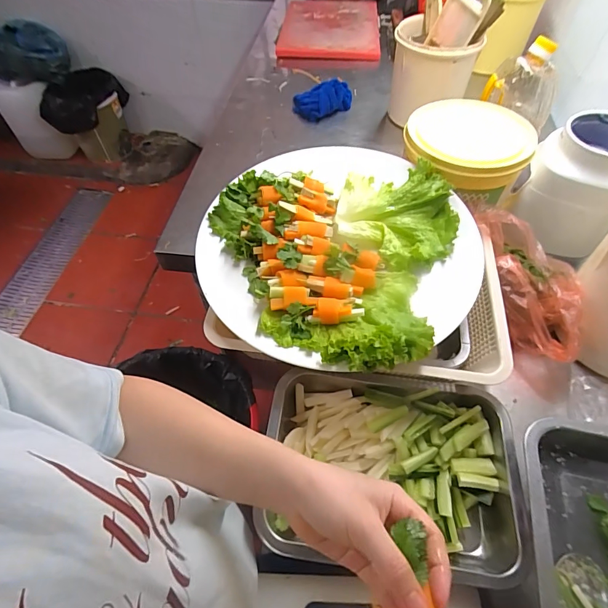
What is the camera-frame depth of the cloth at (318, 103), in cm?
92.7
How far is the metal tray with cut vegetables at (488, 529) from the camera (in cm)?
41.7
